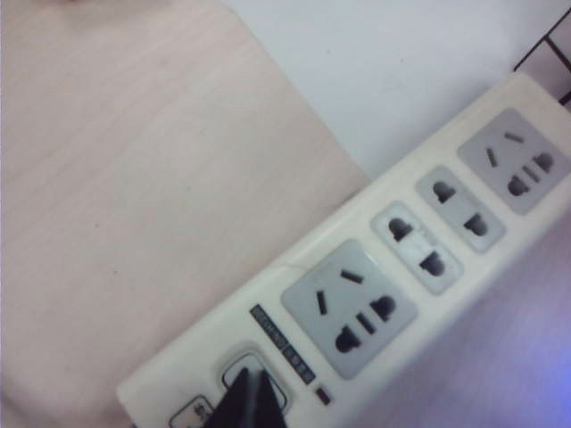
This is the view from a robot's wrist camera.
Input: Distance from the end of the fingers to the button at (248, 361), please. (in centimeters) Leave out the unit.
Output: 3.3
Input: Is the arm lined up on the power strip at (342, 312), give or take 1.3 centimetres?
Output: No
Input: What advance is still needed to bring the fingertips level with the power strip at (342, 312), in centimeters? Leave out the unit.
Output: 3.7
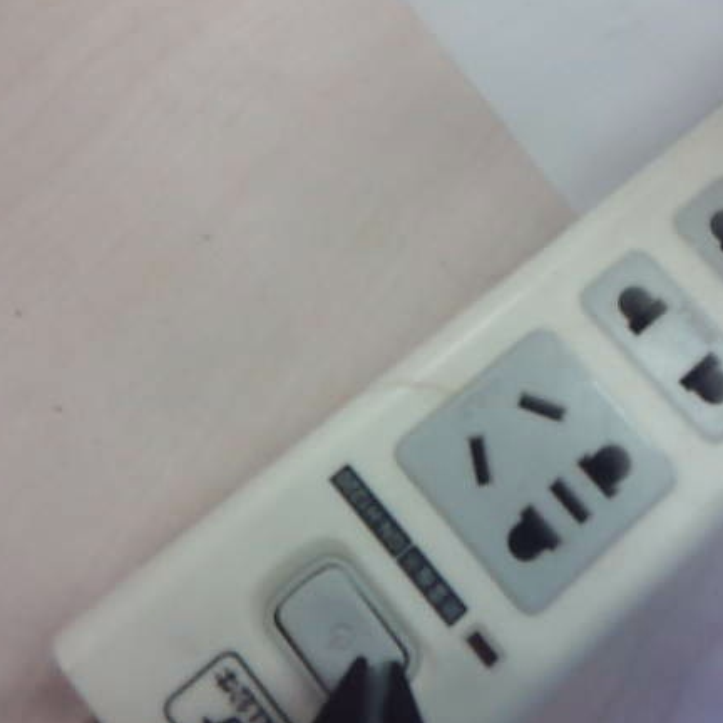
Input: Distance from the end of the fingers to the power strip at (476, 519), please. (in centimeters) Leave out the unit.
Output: 3.2
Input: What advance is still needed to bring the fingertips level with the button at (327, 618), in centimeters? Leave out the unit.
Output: 1.6
